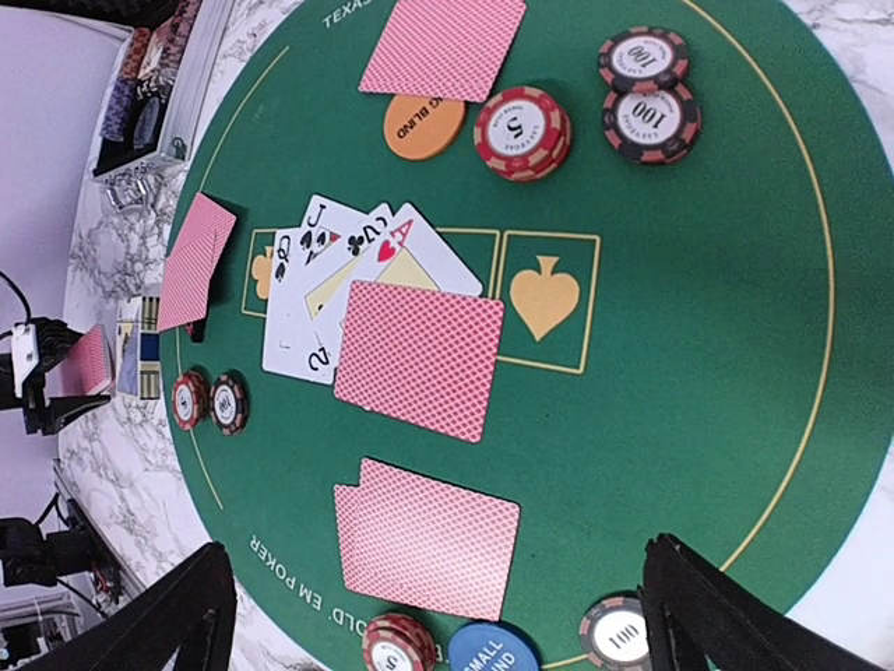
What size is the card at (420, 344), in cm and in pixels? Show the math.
True size ≈ 6.3 cm
Edges: (408, 422), (429, 290)
Size in pixels = sqrt((429 - 408)^2 + (422 - 290)^2) = 134 px
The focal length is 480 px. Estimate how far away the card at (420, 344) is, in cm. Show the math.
Depth = focal length * true size / size in pixels = 480 * 6.3 / 134 = 22.6 cm
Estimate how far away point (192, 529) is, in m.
0.343
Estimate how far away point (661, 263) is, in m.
0.170
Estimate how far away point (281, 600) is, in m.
0.277
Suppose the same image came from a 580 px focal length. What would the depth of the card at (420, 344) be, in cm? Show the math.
Depth = focal length * true size / size in pixels = 580 * 6.3 / 134 = 27.3 cm
